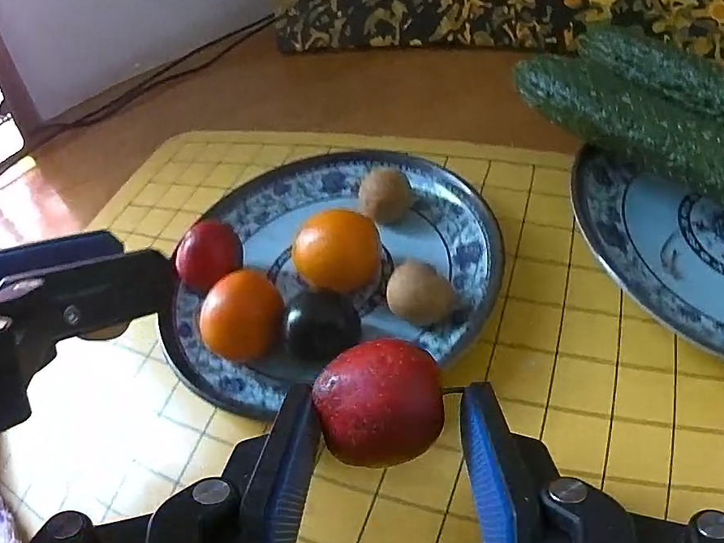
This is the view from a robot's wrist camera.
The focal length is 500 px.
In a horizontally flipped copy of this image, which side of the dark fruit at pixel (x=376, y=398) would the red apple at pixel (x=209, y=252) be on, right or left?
right
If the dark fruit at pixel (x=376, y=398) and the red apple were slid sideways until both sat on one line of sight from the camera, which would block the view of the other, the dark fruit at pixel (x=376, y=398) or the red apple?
the dark fruit
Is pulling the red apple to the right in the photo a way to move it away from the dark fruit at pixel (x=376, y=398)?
no
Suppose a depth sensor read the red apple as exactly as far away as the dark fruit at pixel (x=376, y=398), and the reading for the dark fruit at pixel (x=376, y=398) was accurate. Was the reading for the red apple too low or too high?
too low
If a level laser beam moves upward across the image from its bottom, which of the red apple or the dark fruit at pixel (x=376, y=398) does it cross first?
the dark fruit
